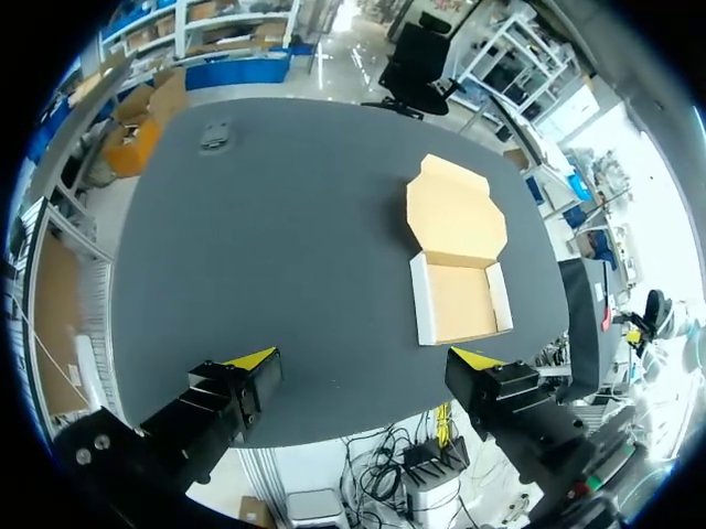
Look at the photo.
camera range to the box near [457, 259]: 15.9 inches
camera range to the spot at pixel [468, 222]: 15.8 inches
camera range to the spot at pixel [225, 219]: 12.2 inches
